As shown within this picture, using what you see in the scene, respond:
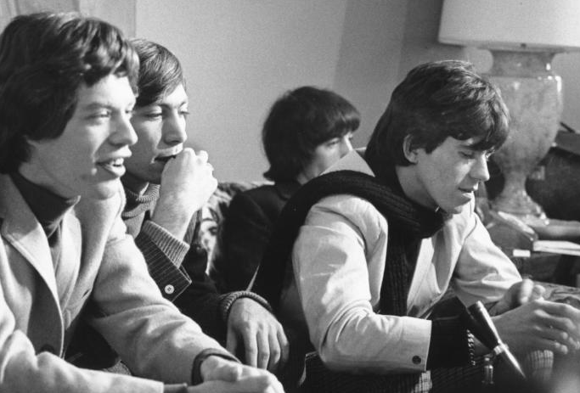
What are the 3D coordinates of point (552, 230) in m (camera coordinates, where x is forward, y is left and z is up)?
(3.26, -0.84, -0.11)

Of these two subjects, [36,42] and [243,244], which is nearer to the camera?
[36,42]

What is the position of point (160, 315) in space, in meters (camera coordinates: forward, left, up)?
(1.55, 0.20, -0.18)

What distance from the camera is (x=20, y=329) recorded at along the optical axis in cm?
141

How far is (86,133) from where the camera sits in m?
1.39

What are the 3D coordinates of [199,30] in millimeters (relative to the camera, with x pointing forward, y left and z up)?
(2917, 260, 481)

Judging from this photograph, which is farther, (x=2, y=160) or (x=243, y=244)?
(x=243, y=244)

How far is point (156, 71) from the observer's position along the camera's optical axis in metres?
1.94

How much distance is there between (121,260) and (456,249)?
763mm

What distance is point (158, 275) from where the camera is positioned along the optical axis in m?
1.83

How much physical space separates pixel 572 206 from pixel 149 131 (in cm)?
208

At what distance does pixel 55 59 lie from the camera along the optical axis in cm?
137

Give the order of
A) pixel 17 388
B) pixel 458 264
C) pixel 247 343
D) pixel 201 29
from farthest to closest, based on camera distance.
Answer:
pixel 201 29
pixel 458 264
pixel 247 343
pixel 17 388

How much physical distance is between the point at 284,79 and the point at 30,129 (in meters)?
1.82

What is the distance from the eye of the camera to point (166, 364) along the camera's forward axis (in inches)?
58.6

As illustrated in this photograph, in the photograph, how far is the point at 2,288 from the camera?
1373 mm

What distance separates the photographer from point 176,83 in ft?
6.47

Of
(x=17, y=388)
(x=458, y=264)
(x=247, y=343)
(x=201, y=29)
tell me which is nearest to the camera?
(x=17, y=388)

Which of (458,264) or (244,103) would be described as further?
(244,103)

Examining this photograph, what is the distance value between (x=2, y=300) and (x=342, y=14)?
7.06 ft

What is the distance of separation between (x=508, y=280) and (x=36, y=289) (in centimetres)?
108

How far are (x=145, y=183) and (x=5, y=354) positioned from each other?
0.78 m

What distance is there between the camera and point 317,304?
175 cm
